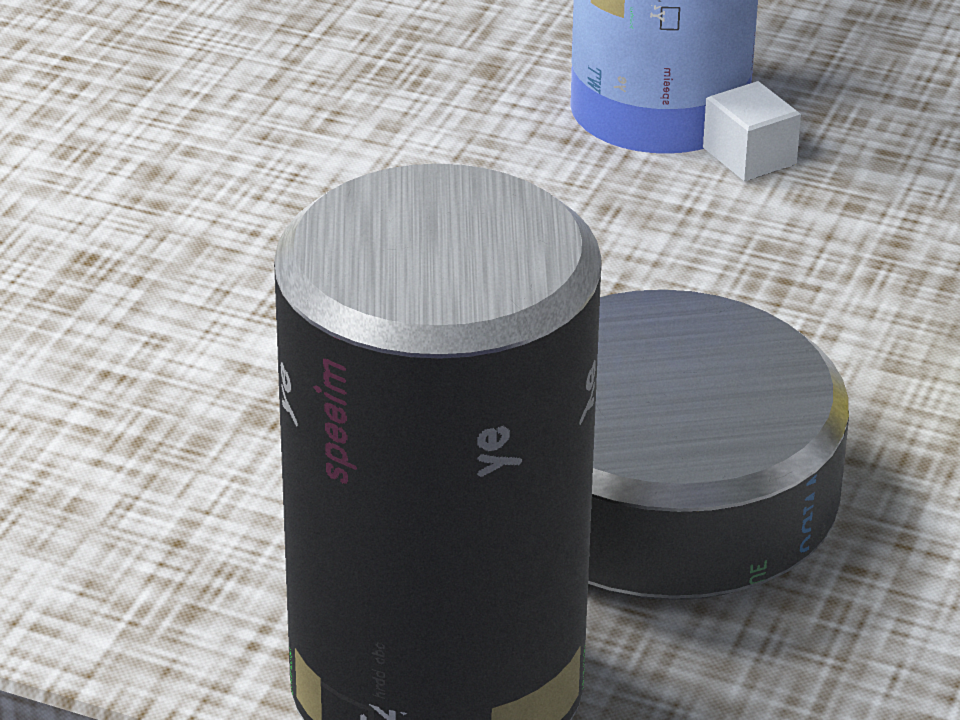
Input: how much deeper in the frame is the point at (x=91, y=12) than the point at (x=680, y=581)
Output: 22.8 centimetres
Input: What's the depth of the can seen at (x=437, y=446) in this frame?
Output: 58.2 centimetres
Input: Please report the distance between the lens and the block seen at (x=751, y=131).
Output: 82.6 centimetres
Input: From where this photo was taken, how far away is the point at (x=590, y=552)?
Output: 68.3 centimetres
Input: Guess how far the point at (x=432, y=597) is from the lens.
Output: 60.5 centimetres
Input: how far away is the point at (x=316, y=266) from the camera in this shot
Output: 58.5 centimetres
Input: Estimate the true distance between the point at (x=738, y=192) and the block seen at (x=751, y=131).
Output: 1.8 centimetres
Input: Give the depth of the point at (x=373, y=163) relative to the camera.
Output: 84.2 centimetres
